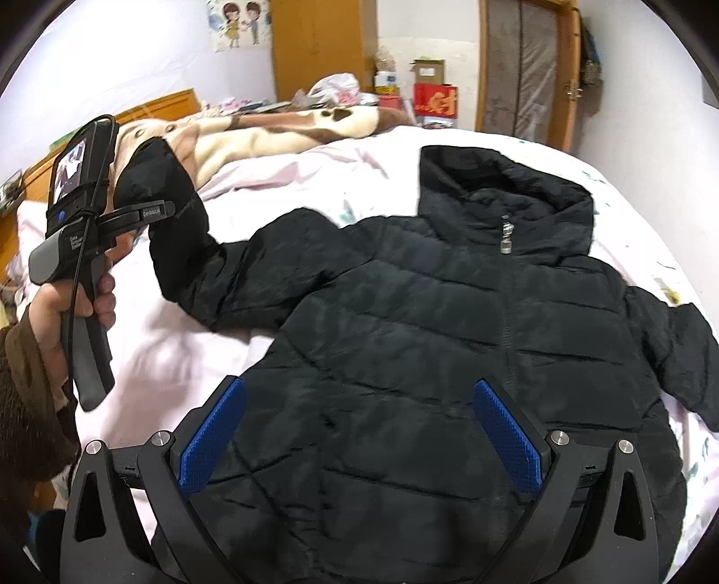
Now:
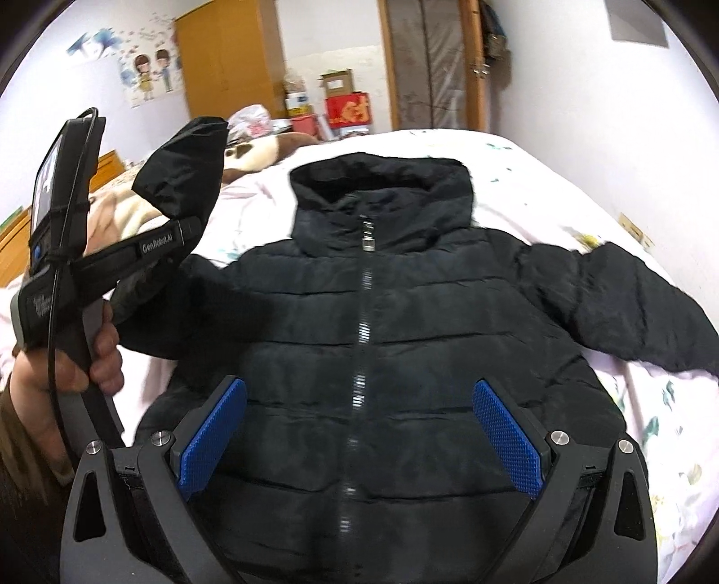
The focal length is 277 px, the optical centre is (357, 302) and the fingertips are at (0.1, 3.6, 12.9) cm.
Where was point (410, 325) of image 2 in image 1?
[546, 338]
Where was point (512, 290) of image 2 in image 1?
[623, 326]
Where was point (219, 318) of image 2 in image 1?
[341, 283]
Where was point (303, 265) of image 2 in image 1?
[441, 249]
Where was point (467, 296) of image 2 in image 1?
[590, 322]
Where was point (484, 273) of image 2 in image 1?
[602, 304]
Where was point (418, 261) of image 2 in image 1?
[549, 276]
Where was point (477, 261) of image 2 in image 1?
[596, 291]
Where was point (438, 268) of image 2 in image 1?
[567, 289]
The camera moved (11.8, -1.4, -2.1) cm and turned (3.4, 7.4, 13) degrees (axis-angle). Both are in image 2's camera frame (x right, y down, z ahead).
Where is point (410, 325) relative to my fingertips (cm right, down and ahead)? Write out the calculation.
Match in image 1: (546, 338)
Lens distortion: too large to triangulate
Depth: about 28.3 cm
Right of the camera: about 5.6 cm
Down from the camera: about 2.4 cm
From the fingertips = (right, down, depth) - fingertips = (5.6, 2.4, 28.3) - (0.1, 3.6, 12.9) = (5.5, -1.2, 15.4) cm
Would the fingertips close on that exact spot? no
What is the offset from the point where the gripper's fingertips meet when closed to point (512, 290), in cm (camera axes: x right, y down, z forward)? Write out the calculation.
Match in image 1: (623, 326)
Lens distortion: too large to triangulate
Depth: about 28.3 cm
Right of the camera: about 17.9 cm
Down from the camera: about -1.3 cm
From the fingertips = (right, down, depth) - fingertips = (17.9, -1.3, 28.3) - (0.1, 3.6, 12.9) = (17.8, -4.9, 15.4) cm
Would the fingertips close on that exact spot? no
